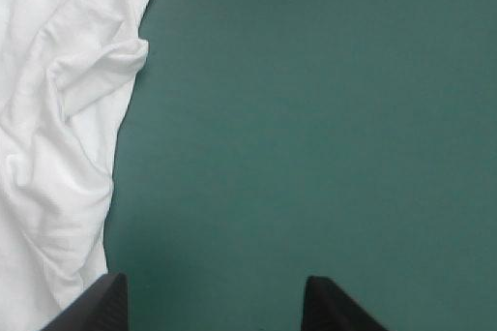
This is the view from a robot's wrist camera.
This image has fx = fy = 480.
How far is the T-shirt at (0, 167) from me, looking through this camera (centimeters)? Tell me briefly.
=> About 30.2 centimetres from the camera.
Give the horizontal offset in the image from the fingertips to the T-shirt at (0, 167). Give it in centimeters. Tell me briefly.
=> 13.4 centimetres left, more or less.
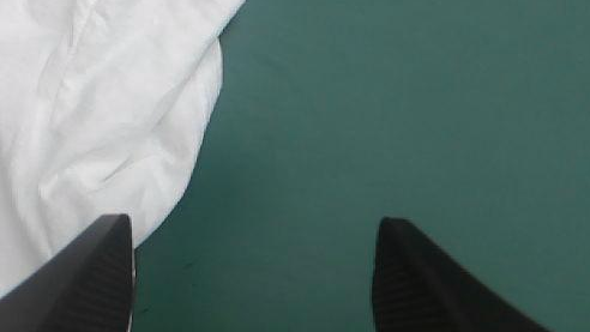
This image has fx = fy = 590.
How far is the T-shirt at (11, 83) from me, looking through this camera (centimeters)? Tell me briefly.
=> About 29.6 centimetres from the camera.
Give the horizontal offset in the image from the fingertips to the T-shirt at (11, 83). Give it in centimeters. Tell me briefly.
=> 11.9 centimetres left, more or less.
